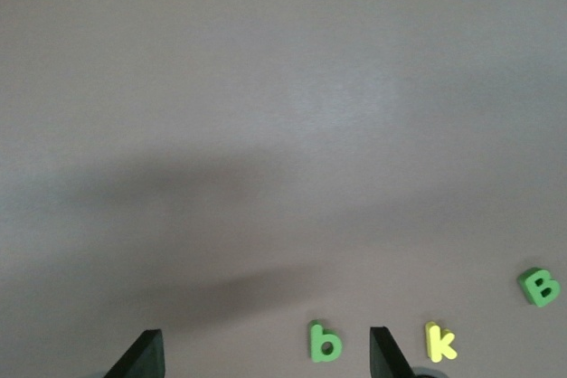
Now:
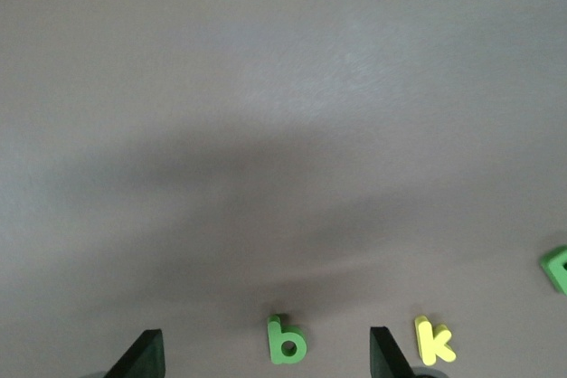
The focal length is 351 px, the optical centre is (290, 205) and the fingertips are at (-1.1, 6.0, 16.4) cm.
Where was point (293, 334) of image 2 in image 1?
[332, 335]
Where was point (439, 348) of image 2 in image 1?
[444, 348]
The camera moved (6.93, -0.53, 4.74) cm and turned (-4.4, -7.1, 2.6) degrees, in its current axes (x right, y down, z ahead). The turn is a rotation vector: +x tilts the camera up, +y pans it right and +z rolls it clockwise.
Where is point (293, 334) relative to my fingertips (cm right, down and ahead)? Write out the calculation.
Same point in image 1: (332, 335)
Lens distortion: small
Without the rotation = (332, 335) rotated by (4.4, 7.1, -2.6) degrees = (381, 305)
Parallax in x = 381 - 293 = 88 px
Pixels from centre = 381 - 290 = 91 px
Depth = (focal length * move right - pixels from centre * move ahead) / parallax = (351 * 6.93 - 91 * 4.74) / 88 = (2432.43 - 431.34) / 88 = 2001.09 / 88 = 22.7 cm
Right of the camera = (x - centre x) * depth / focal length = (293 - 290) * 22.7 / 351 = 0.2 cm
Down from the camera = (y - centre y) * depth / focal length = (334 - 205) * 22.7 / 351 = 8.3 cm
From the fingertips = (right, down, depth) - fingertips = (0.2, 8.3, 22.7) - (-1.1, 6.0, 16.4) = (1.3, 2.3, 6.3) cm
Would closing now pinch that exact spot? no
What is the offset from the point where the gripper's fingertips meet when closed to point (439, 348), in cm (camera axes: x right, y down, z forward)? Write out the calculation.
Same point in image 1: (444, 348)
Lens distortion: small
Without the rotation = (444, 348) rotated by (4.4, 7.1, -2.6) degrees = (500, 317)
Parallax in x = 500 - 439 = 61 px
Pixels from centre = 500 - 290 = 210 px
Depth = (focal length * move right - pixels from centre * move ahead) / parallax = (351 * 6.93 - 210 * 4.74) / 61 = (2432.43 - 995.4) / 61 = 1437.03 / 61 = 23.6 cm
Right of the camera = (x - centre x) * depth / focal length = (439 - 290) * 23.6 / 351 = 10.0 cm
Down from the camera = (y - centre y) * depth / focal length = (348 - 205) * 23.6 / 351 = 9.6 cm
From the fingertips = (right, down, depth) - fingertips = (10.0, 9.6, 23.6) - (-1.1, 6.0, 16.4) = (11.1, 3.6, 7.2) cm
Would closing now pinch that exact spot? no
